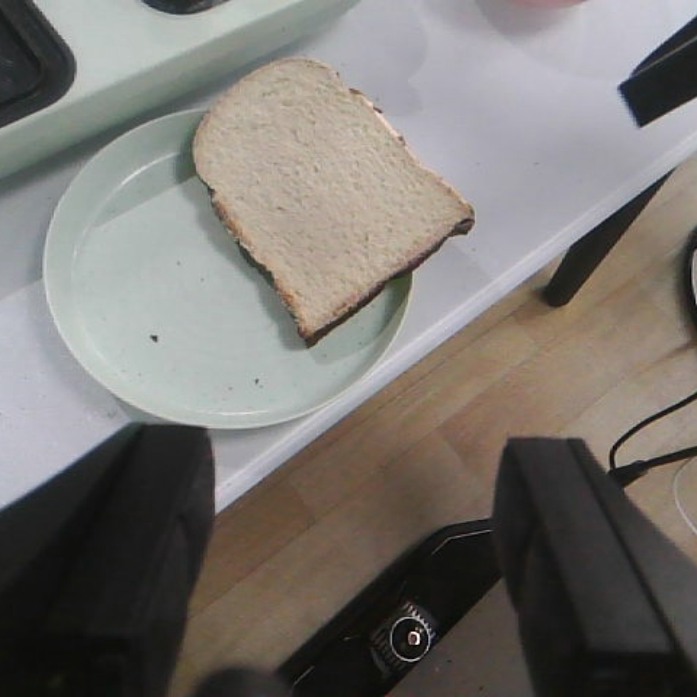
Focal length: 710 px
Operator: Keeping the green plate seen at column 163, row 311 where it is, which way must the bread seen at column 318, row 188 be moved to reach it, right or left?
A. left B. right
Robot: A
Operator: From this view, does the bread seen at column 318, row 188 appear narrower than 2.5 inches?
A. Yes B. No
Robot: B
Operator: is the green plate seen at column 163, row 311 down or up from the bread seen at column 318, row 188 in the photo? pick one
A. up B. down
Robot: B
